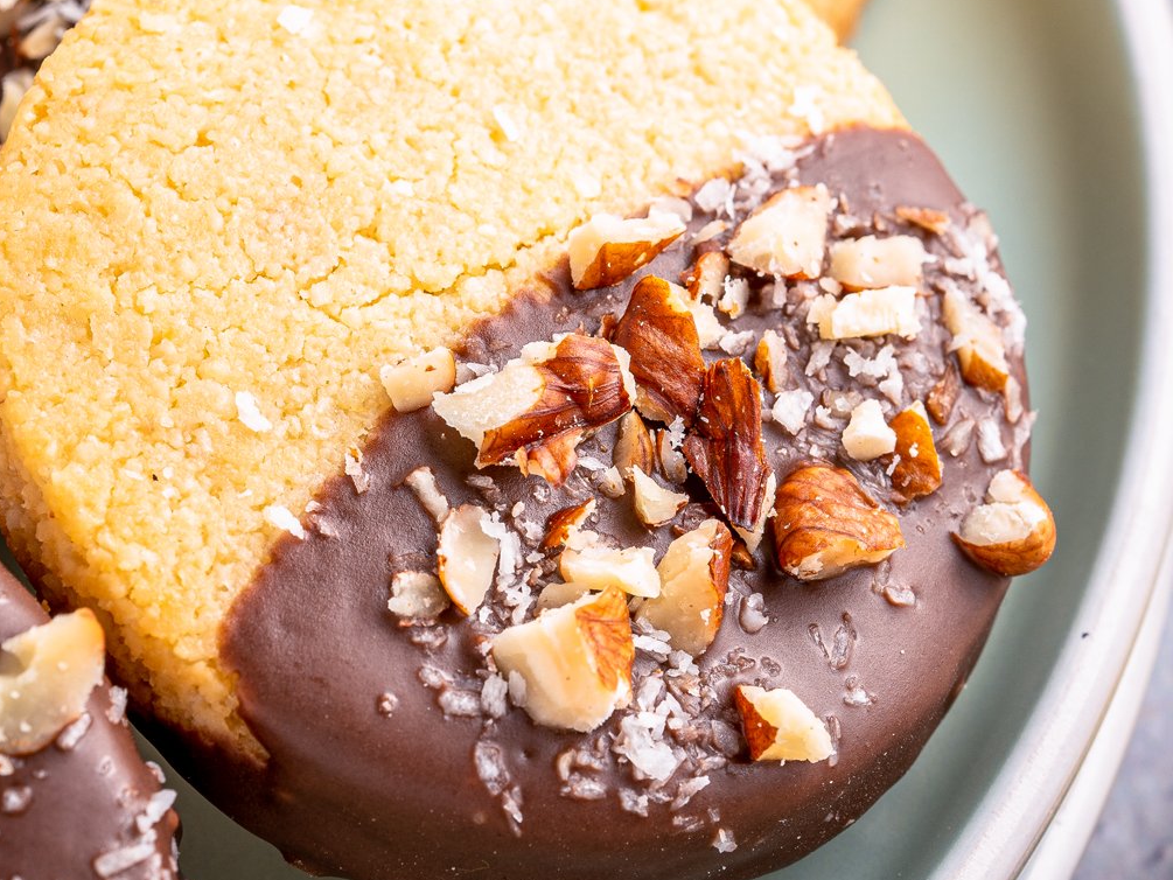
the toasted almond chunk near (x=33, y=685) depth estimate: 16.8 centimeters.
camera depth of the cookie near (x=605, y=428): 18.2 centimeters.
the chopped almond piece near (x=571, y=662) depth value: 17.2 centimeters.
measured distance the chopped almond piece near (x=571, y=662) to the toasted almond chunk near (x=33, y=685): 3.1 centimeters.
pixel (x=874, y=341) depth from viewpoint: 18.8 centimeters.
